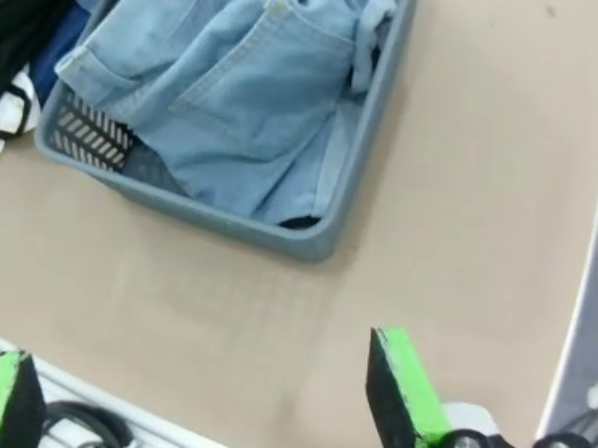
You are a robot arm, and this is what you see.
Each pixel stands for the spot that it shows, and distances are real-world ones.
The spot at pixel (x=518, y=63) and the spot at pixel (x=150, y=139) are 12.8 in apart.
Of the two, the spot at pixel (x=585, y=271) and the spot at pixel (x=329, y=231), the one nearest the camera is the spot at pixel (x=329, y=231).
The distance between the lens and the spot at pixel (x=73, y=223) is 19.7 in.
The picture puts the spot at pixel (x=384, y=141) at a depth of 19.2 in.
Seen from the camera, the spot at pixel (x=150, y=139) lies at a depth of 16.6 in.
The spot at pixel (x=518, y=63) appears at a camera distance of 19.3 in.
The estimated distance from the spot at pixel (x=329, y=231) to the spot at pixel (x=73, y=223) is 10.4 in.
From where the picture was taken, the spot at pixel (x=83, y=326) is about 18.7 in away.
